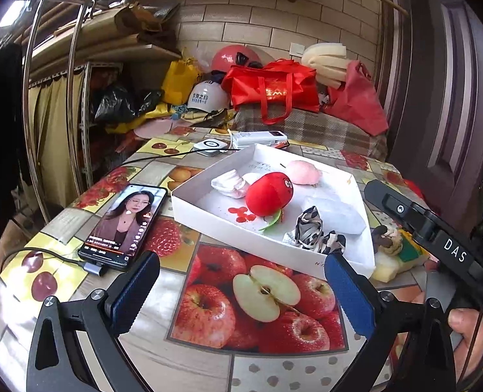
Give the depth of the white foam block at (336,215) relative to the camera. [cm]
~24.1 centimeters

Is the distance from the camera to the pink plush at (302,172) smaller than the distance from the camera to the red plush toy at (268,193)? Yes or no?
no

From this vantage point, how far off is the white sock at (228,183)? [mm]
~303 millimeters

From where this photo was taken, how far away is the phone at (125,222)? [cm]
~21.6 centimeters

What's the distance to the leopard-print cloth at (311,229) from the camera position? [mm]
~204 millimeters

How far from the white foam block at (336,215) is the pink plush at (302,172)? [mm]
~155 millimeters

